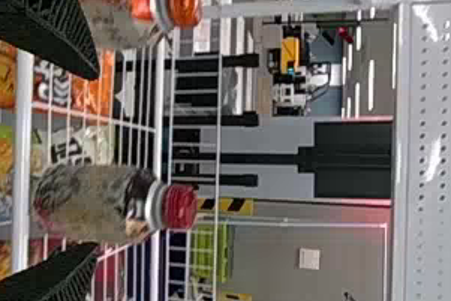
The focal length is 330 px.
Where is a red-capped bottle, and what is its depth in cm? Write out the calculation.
Pixel: (101, 204)
Edges: (33, 202), (196, 208)
Size in the image = sqrt((196 - 33)^2 + (208 - 202)^2) = 163 px
Actual size: about 13.2 cm
Depth = focal length * actual size / size in the image = 330 * 13.2 / 163 = 26.7 cm
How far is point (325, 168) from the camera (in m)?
1.321
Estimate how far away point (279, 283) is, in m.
2.037
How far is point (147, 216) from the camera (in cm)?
25.0
